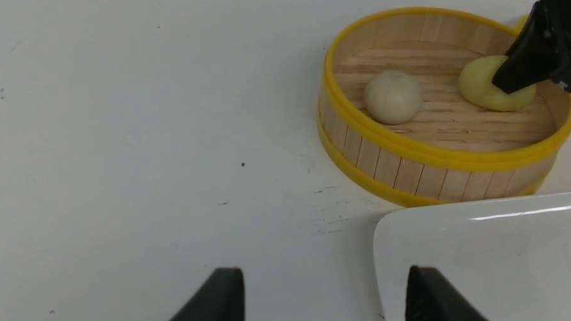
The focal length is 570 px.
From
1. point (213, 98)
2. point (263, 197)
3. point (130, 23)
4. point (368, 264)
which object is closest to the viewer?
point (368, 264)

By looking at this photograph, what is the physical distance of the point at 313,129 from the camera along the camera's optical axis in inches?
21.48

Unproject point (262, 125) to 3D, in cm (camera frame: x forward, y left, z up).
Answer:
(54.6, 2.2, 3.4)

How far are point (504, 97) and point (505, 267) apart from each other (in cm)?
16.3

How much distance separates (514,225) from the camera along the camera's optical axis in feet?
1.514

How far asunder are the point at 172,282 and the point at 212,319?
34.0 cm

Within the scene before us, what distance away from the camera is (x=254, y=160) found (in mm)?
513

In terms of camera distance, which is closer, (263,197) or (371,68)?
(263,197)

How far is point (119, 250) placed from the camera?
438 millimetres

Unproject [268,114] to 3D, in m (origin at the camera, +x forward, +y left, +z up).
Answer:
(0.557, 0.017, 0.045)

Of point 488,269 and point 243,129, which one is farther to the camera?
point 243,129

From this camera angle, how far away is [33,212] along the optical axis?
45.9 cm

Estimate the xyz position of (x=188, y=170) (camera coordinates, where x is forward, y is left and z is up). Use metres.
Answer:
(0.500, 0.084, -0.009)

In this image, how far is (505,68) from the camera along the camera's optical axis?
1.620 ft

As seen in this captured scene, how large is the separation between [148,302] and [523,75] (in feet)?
1.151

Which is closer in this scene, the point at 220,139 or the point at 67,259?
the point at 67,259

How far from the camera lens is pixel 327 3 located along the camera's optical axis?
0.708m

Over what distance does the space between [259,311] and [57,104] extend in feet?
0.950

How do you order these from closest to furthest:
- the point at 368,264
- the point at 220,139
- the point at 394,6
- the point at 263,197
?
1. the point at 368,264
2. the point at 263,197
3. the point at 220,139
4. the point at 394,6

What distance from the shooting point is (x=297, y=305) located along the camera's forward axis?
0.412 m

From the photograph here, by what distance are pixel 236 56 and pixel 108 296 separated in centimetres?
30.5

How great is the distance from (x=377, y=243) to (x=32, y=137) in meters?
0.318

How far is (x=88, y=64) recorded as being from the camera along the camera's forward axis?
0.595m
